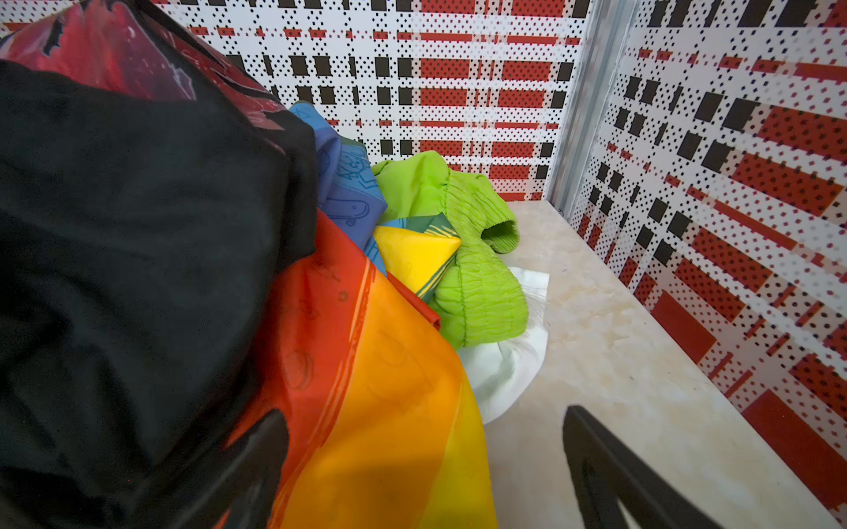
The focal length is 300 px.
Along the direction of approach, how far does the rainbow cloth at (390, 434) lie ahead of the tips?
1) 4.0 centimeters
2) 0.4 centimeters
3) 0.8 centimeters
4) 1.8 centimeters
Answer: 4
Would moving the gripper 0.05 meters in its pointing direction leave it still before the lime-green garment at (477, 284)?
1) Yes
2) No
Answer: 1
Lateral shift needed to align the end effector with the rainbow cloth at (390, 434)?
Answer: 1.5 centimeters to the left
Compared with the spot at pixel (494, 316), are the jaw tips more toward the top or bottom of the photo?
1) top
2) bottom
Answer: 2
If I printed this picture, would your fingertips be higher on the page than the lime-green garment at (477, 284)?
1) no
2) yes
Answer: 1
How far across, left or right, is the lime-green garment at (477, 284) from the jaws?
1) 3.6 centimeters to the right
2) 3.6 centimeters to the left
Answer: 1
